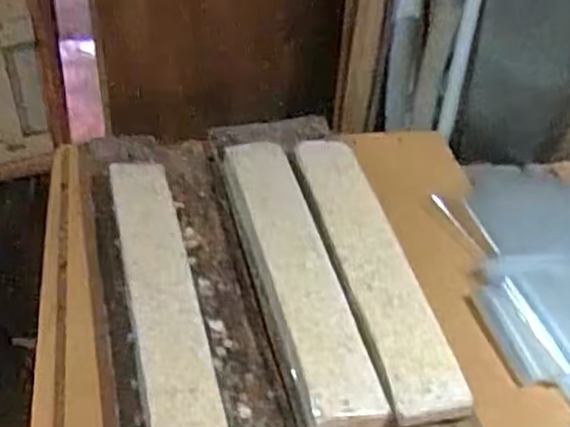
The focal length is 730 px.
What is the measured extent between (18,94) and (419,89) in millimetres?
1013

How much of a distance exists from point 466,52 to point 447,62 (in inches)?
2.69

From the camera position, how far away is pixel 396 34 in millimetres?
1628

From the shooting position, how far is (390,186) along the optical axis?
3.407 ft

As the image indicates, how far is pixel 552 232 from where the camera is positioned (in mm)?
898

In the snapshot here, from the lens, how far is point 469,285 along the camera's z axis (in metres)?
0.820

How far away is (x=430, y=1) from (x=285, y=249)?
969 mm

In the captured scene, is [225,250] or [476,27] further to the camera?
[476,27]

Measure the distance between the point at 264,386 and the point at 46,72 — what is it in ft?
4.688

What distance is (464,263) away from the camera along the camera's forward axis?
85.0cm

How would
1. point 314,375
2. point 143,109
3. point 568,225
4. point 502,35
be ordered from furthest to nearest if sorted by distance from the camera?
point 143,109 → point 502,35 → point 568,225 → point 314,375

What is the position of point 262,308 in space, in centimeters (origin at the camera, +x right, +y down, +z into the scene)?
(-2.4, 9.6, 74.2)

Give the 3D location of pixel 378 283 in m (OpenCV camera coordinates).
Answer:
(0.091, 0.069, 0.740)

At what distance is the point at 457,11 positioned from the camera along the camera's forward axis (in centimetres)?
143.3

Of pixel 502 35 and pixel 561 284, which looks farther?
pixel 502 35

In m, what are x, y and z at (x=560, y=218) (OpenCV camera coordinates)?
(0.332, 0.006, 0.932)

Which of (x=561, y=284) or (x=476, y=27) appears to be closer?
(x=561, y=284)

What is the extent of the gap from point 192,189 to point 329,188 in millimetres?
161

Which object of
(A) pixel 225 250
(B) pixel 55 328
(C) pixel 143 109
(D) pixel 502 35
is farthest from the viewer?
(C) pixel 143 109

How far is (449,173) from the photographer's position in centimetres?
98.5

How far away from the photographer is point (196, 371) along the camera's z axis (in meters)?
0.637

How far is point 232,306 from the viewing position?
2.442ft

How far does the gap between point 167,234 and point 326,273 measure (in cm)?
16.8
